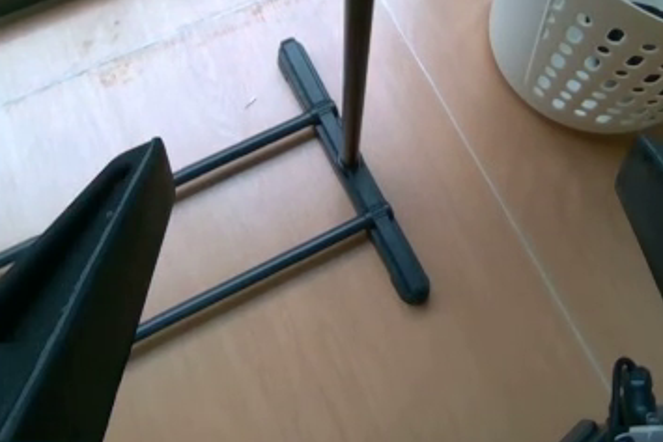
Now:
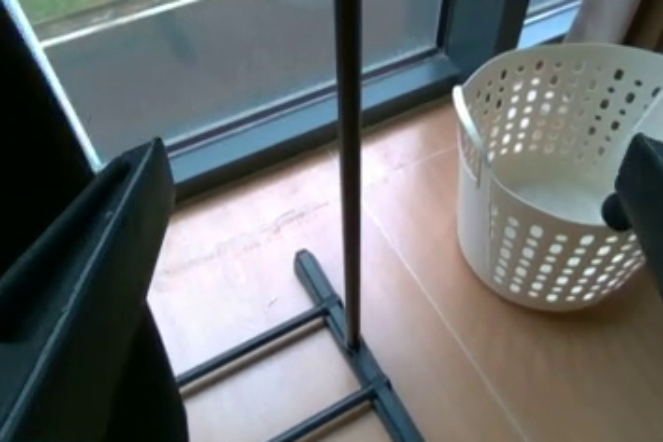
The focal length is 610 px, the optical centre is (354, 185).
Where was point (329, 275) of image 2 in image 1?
[322, 73]
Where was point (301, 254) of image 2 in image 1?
[287, 44]
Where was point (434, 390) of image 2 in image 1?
[442, 218]
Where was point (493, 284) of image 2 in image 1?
[530, 96]
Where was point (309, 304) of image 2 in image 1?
[296, 110]
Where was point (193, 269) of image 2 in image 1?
[149, 57]
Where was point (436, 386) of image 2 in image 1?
[445, 214]
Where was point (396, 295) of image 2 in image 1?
[406, 105]
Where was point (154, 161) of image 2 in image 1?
on the gripper
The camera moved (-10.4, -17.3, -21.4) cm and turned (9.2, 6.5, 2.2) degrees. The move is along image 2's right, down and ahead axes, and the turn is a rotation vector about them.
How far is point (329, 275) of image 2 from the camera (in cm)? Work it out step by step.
Same point in image 1: (322, 73)
Lens distortion: small
Without the rotation = (322, 73) rotated by (-9.2, -6.5, -2.2) degrees = (250, 174)
Parallax in y = 174 - 275 = -101 px
Pixels from centre = 174 - 185 = -11 px
Depth = (focal length · move down - pixels from centre · move ahead) / parallax = (610 · (-17.3) - (-11) · (-21.4)) / (-101) = (-10553 - 235.4) / (-101) = -10788.4 / (-101) = 106.8 cm
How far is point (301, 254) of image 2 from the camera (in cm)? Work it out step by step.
Same point in image 1: (287, 44)
Lens distortion: small
Without the rotation = (287, 44) rotated by (-9.2, -6.5, -2.2) degrees = (215, 147)
Parallax in y = 147 - 254 = -107 px
Pixels from centre = 147 - 185 = -38 px
Depth = (focal length · move down - pixels from centre · move ahead) / parallax = (610 · (-17.3) - (-38) · (-21.4)) / (-107) = (-10553 - 813.2) / (-107) = -11366.2 / (-107) = 106.2 cm
